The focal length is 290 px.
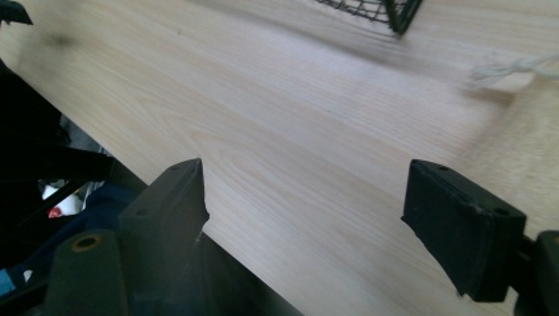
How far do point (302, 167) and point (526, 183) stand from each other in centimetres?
12.8

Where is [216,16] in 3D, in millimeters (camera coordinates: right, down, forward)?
(-54, -123, 247)

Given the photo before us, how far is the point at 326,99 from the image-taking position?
0.201 meters

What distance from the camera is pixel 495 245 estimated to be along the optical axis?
0.211 ft

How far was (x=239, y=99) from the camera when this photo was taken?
0.236 meters

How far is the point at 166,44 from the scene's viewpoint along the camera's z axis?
276 mm

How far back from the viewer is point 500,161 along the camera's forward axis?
155 millimetres

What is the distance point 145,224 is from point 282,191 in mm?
157

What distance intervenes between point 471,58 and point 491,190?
75 mm

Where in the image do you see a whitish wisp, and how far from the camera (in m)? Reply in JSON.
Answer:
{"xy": [509, 65], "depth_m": 0.154}

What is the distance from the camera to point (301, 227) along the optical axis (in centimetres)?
21.0

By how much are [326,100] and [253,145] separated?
0.222 ft

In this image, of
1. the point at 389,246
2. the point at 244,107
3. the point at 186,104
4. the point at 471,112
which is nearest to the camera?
the point at 471,112

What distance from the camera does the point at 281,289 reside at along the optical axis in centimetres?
21.9

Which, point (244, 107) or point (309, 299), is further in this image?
point (244, 107)

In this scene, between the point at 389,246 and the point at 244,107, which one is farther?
the point at 244,107

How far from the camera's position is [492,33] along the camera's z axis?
157 millimetres

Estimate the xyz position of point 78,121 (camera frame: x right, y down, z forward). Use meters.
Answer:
(-0.248, -0.045, 0.352)
